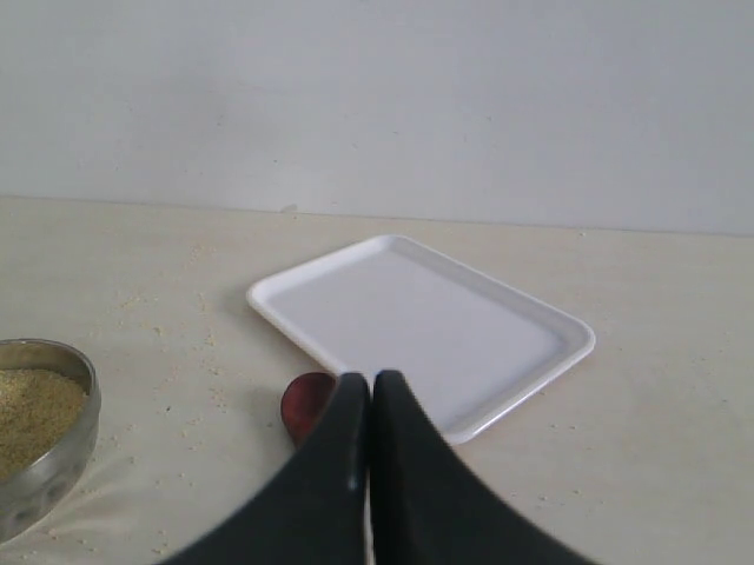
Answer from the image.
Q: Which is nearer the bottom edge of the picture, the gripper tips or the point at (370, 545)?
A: the point at (370, 545)
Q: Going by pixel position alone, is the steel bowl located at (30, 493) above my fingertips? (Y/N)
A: N
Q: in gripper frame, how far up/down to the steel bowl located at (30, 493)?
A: down 14.4 centimeters
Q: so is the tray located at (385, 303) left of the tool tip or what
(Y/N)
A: N
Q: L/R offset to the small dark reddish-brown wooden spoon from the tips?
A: left 4.4 centimeters
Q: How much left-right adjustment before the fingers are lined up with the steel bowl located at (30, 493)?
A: left 17.3 centimeters
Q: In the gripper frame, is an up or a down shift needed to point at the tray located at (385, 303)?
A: down
